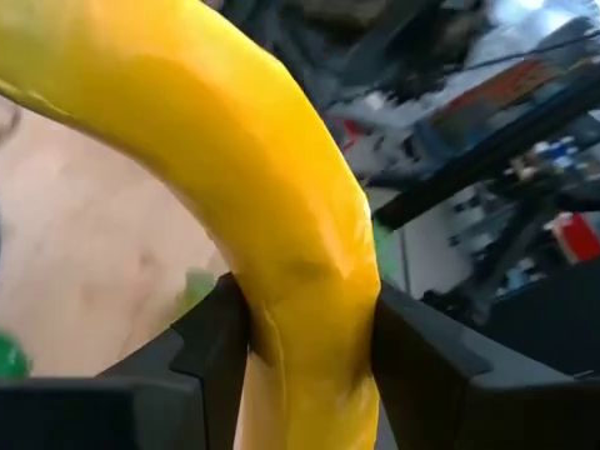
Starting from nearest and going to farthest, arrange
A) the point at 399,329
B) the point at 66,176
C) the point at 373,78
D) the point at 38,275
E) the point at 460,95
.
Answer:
the point at 399,329 < the point at 373,78 < the point at 38,275 < the point at 66,176 < the point at 460,95

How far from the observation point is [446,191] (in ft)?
1.955

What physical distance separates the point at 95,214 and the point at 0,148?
11.0cm

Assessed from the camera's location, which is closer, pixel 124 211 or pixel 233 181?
pixel 233 181

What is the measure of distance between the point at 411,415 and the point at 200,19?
0.084 meters

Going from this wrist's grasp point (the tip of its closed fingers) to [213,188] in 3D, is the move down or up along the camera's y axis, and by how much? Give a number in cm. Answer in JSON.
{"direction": "up", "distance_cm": 2.7}

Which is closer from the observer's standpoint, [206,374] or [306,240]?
[206,374]

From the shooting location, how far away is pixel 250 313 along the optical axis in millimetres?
90

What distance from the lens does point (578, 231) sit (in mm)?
3702

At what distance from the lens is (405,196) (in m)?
0.613

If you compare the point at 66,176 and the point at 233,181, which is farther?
the point at 66,176

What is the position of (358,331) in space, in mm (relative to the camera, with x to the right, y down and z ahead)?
(13, 24, 91)

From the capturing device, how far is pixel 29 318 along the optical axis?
12.61 inches

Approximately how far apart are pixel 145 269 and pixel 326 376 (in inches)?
15.33

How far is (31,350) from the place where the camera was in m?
0.309

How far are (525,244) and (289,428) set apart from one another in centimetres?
82.8

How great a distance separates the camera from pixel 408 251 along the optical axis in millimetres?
3576

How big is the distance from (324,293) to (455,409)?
0.107ft

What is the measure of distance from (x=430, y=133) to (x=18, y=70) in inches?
177.22

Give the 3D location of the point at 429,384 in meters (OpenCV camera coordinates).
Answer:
(0.022, 0.027, 0.071)

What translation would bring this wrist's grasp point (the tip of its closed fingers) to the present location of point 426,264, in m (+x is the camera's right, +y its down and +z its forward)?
(1.136, 0.337, 3.649)

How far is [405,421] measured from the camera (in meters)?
0.081

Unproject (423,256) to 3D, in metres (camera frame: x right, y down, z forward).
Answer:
(1.108, 0.290, 3.776)

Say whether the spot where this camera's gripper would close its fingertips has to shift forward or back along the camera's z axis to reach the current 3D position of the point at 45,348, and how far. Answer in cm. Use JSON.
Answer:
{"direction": "forward", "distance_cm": 20.9}

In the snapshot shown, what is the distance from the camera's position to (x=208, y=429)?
0.062 m

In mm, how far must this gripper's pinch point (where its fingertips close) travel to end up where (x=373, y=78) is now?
168

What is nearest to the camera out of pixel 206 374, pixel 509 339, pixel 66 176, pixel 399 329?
pixel 206 374
